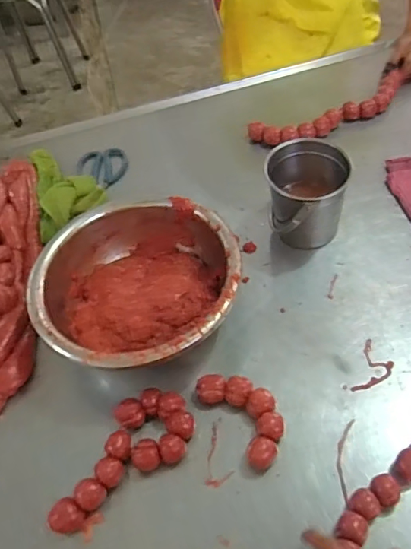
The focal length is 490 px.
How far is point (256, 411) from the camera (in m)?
0.639
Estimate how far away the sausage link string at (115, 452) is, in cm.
62.6
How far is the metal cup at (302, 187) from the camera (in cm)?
79.1
